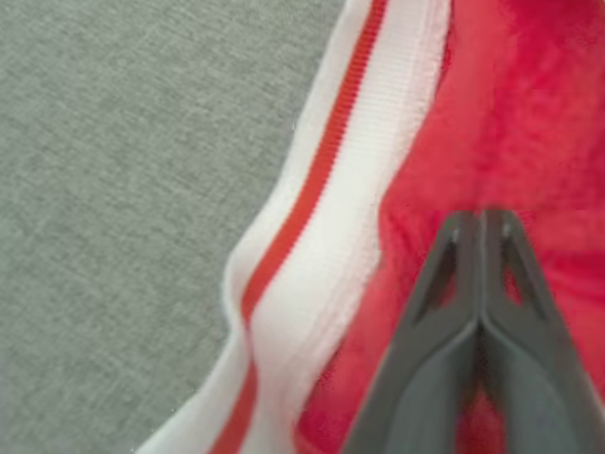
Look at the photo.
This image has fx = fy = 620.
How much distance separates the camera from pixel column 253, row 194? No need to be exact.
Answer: Estimated at 13 centimeters.
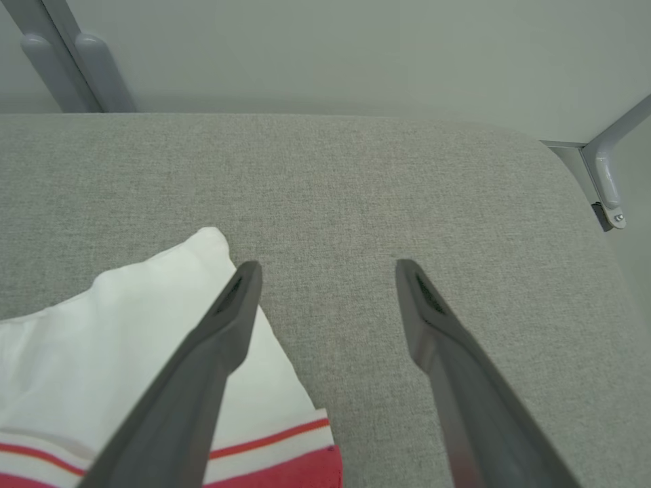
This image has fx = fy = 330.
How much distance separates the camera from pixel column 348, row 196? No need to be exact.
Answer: Estimated at 23 centimeters.
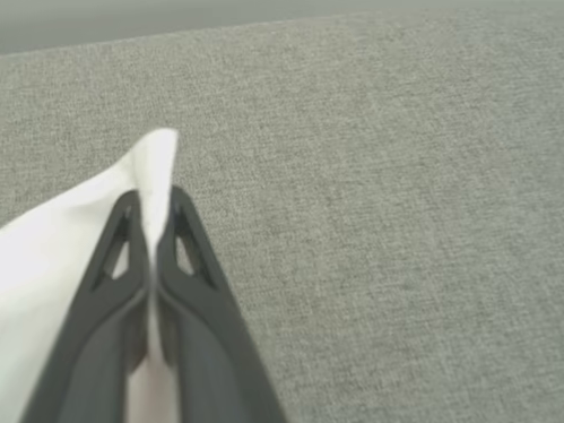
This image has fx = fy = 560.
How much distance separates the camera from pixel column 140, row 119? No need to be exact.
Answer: Estimated at 22 centimeters.
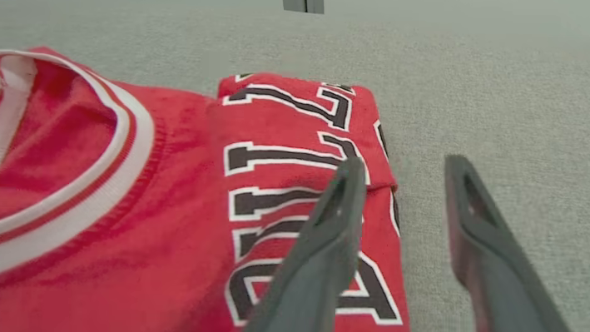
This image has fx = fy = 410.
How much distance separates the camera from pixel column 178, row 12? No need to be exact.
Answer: Estimated at 44 centimeters.
